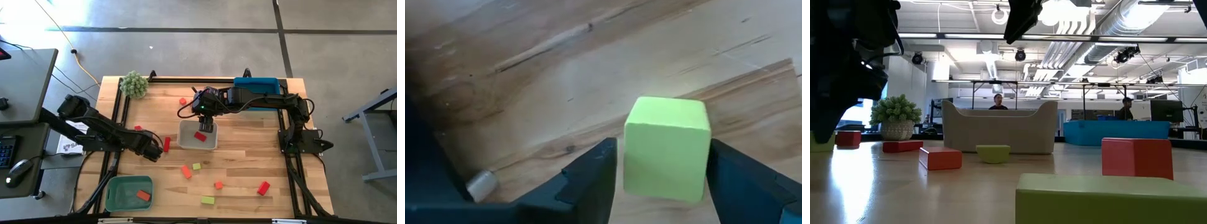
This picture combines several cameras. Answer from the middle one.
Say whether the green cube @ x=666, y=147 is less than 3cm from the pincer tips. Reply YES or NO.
YES

